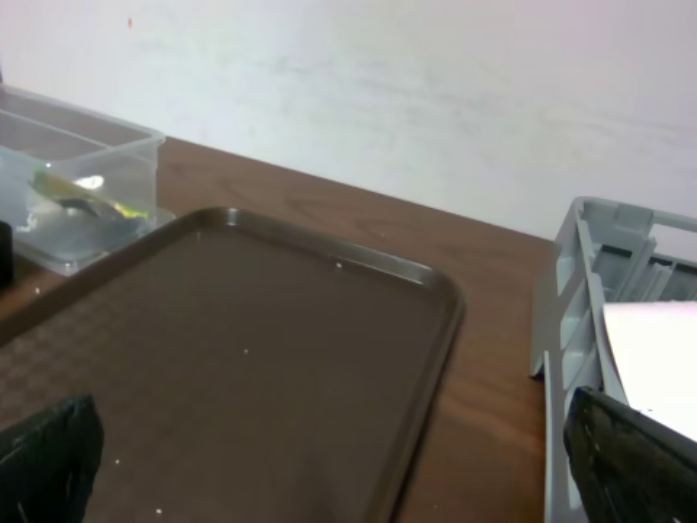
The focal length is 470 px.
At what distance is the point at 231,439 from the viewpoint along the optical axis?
0.280 meters

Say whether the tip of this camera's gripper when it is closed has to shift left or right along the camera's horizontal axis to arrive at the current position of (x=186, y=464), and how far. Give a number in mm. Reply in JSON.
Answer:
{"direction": "left", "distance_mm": 87}

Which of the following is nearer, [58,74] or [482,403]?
[482,403]

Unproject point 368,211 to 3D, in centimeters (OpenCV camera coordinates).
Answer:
(2.4, -6.3, 59.6)

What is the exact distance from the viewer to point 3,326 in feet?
1.074

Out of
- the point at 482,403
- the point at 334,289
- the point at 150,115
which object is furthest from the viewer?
the point at 150,115

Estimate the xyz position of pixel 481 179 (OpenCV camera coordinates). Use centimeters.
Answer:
(16.2, -10.1, 58.8)

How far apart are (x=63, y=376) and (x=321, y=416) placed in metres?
0.173

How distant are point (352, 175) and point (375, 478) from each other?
17.87 inches

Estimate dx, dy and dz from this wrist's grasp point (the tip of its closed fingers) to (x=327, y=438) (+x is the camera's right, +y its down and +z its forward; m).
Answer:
(-0.008, 0.075, 0.196)

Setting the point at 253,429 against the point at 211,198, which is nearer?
the point at 253,429

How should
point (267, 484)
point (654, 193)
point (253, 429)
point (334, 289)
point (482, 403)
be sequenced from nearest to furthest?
1. point (267, 484)
2. point (253, 429)
3. point (482, 403)
4. point (334, 289)
5. point (654, 193)

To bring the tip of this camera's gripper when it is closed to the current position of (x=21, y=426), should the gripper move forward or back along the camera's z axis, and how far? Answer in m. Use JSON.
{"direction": "back", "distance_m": 0.022}

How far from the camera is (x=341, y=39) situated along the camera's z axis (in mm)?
586

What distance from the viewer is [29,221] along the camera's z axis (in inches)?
15.88

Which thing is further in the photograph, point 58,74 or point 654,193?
point 58,74

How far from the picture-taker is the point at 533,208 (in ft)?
1.895

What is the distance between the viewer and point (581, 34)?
0.491 m

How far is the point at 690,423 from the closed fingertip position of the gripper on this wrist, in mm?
197

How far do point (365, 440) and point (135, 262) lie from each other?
10.64 inches

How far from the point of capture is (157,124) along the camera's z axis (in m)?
0.752

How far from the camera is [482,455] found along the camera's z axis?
300mm

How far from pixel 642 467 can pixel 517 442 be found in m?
0.260

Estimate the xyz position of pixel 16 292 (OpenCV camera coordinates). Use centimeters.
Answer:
(-27.2, 2.6, 36.9)

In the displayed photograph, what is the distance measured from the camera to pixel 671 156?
0.503m

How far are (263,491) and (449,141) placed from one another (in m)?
0.461

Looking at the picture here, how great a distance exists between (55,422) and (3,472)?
0.042 ft
